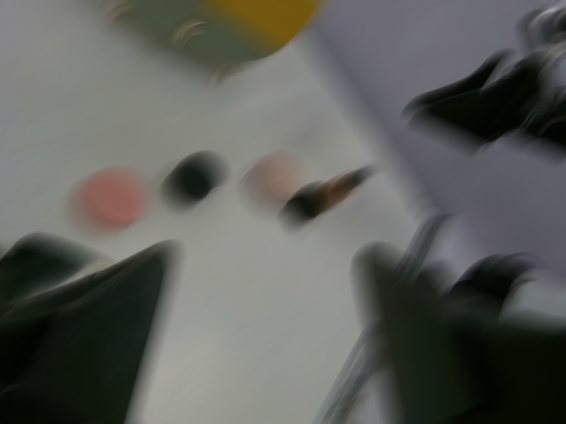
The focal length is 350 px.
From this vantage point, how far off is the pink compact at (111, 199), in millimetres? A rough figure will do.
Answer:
317
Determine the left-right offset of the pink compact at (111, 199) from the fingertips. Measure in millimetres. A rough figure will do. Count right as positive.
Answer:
-147
